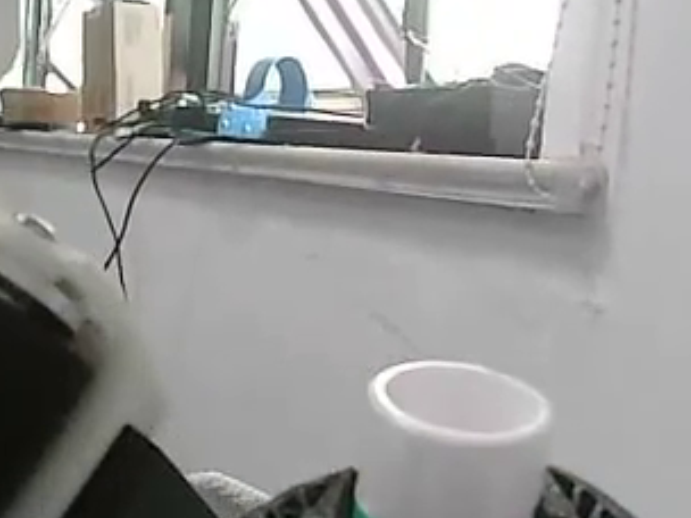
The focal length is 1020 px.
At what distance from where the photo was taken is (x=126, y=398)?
0.122 m

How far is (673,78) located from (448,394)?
0.450m

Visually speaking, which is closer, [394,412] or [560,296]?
[394,412]

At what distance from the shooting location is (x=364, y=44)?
1049 mm

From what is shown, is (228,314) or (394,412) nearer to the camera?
(394,412)

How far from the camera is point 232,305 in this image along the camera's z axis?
94.9 cm

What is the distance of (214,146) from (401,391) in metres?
0.830

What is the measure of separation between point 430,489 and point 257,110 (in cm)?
84.0

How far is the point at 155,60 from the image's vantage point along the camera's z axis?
132.9cm

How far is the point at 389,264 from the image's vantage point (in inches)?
29.31

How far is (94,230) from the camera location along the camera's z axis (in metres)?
1.228

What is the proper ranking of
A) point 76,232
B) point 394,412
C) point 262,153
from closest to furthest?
point 394,412 → point 262,153 → point 76,232

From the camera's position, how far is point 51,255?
0.370 feet

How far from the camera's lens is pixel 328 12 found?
1.105m

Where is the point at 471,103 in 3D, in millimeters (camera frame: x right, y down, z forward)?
(82, -102, 667)

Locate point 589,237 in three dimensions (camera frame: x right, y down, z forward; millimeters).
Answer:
(140, -13, 578)

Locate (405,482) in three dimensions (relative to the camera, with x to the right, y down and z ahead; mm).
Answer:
(6, 24, 109)

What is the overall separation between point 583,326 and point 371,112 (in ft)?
0.816

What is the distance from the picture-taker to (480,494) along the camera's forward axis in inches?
4.24

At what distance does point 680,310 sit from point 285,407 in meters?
0.425

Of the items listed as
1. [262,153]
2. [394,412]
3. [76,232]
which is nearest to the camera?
[394,412]

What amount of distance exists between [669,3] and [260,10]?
761mm

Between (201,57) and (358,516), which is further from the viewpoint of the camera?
(201,57)
